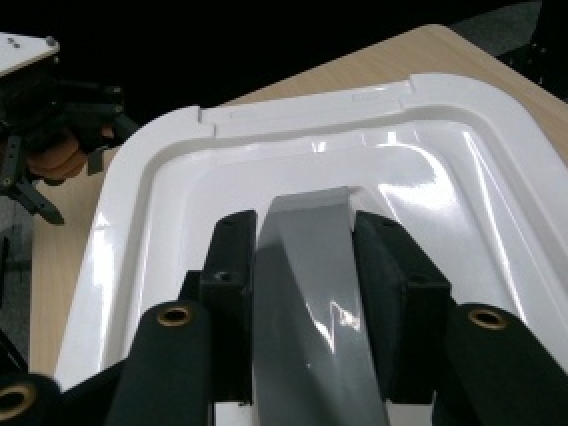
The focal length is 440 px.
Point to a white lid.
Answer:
(439, 185)

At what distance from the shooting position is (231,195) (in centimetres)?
16.2

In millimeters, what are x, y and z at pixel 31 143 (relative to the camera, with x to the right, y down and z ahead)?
(-212, -59, 352)

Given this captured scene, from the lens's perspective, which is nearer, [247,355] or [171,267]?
[247,355]

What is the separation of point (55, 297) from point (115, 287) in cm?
35.3

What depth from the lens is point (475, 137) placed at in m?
0.17

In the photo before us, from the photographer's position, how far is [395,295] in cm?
7.2

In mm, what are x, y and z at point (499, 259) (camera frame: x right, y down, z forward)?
(59, 13, 123)

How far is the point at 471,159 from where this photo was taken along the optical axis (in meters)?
0.16

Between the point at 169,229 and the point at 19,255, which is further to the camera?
the point at 19,255

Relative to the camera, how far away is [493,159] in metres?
0.16

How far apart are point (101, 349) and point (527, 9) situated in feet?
7.06

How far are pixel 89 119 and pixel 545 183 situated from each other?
1.140 ft

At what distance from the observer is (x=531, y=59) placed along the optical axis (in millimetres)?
1521

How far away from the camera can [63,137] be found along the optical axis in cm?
38.8

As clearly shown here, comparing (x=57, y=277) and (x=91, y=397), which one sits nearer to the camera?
(x=91, y=397)

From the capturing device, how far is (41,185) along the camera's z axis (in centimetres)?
55.1

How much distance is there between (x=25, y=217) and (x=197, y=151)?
165.2 centimetres
